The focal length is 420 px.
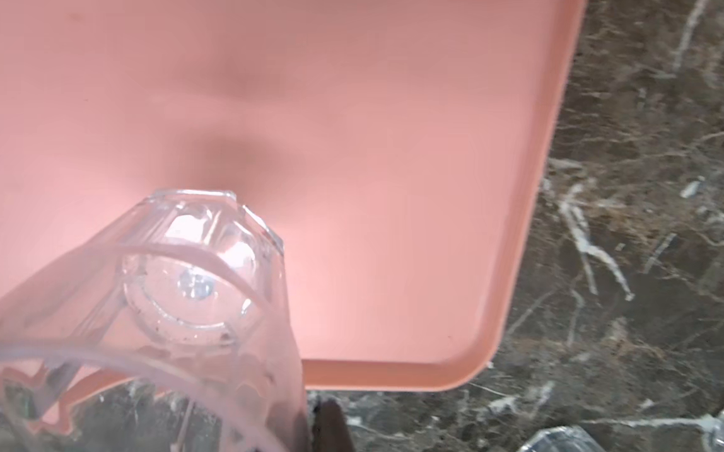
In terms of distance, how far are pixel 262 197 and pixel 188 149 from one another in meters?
0.041

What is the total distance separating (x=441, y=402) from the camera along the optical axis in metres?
0.280

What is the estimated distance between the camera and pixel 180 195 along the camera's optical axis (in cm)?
19.3

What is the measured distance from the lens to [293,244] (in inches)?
8.56

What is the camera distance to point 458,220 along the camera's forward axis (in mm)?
236

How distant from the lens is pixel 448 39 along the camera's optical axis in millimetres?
202

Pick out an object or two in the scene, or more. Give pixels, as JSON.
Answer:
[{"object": "clear glass", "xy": [160, 335]}]

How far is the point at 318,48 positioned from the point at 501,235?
0.136 meters

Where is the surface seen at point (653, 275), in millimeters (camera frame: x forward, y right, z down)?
(285, 173, 26)

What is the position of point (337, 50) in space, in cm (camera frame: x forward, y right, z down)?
(19.1, -1.2, -7.6)

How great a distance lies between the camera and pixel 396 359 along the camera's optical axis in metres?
0.256

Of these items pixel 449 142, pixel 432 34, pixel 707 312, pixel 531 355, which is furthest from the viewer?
pixel 707 312

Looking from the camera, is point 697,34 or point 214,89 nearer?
point 214,89

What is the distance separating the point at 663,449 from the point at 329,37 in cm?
35.0

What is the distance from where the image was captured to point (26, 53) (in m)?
0.158

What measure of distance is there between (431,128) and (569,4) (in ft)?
0.267

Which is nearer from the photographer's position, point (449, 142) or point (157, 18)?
point (157, 18)

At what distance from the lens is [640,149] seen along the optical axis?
253mm
